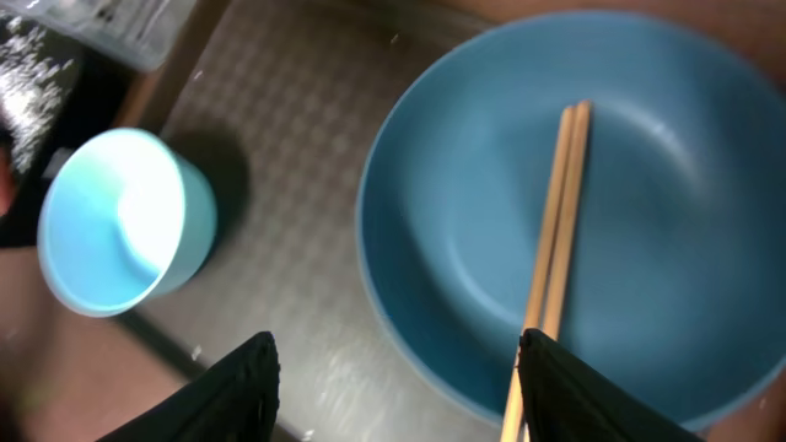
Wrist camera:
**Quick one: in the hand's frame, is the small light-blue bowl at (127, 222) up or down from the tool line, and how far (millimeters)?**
The gripper's vertical error to the small light-blue bowl at (127, 222), expressed in its own frame, is 59 millimeters down.

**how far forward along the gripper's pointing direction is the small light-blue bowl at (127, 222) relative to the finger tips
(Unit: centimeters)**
The small light-blue bowl at (127, 222) is 20.5 centimeters ahead.

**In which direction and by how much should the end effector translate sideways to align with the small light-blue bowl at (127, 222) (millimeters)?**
Roughly 205 millimeters to the left for the small light-blue bowl at (127, 222).

